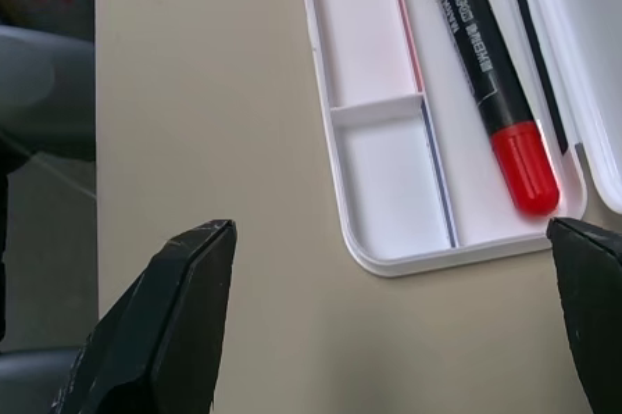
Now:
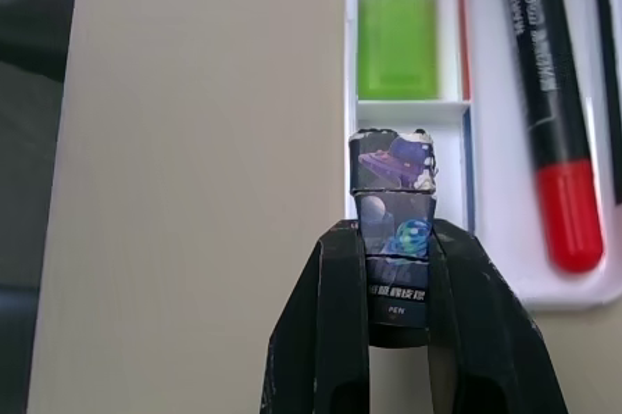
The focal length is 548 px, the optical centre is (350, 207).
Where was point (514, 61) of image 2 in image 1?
[457, 55]
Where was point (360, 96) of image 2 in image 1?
[332, 105]
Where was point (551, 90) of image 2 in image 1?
[490, 70]
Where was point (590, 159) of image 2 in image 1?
[533, 119]
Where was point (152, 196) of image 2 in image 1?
[179, 217]
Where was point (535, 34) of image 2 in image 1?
[468, 28]
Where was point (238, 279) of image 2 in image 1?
[259, 271]
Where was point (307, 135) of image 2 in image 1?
[298, 146]
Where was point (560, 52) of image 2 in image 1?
[491, 38]
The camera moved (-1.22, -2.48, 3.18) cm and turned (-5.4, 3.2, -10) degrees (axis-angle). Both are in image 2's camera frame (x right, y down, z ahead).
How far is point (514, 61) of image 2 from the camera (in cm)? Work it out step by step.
In image 1: (457, 55)
Lens distortion: small
Corrected for the turn = (457, 55) rotated by (5.4, -3.2, 10) degrees = (458, 19)
Parallax in x = 458 - 514 = -56 px
Pixels from centre = 458 - 350 = 108 px
Depth = (focal length * move right - pixels from centre * move ahead) / parallax = (548 * (-1.22) - 108 * 3.18) / (-56) = (-668.56 - 343.44) / (-56) = -1012 / (-56) = 18.1 cm
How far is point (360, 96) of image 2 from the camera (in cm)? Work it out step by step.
In image 1: (332, 105)
Lens distortion: small
Corrected for the turn = (332, 105) rotated by (5.4, -3.2, 10) degrees = (324, 46)
Parallax in y = 46 - 96 = -50 px
Pixels from centre = 46 - 207 = -161 px
Depth = (focal length * move down - pixels from centre * move ahead) / parallax = (548 * (-2.48) - (-161) * 3.18) / (-50) = (-1359.04 - (-511.98)) / (-50) = -847.06 / (-50) = 16.9 cm
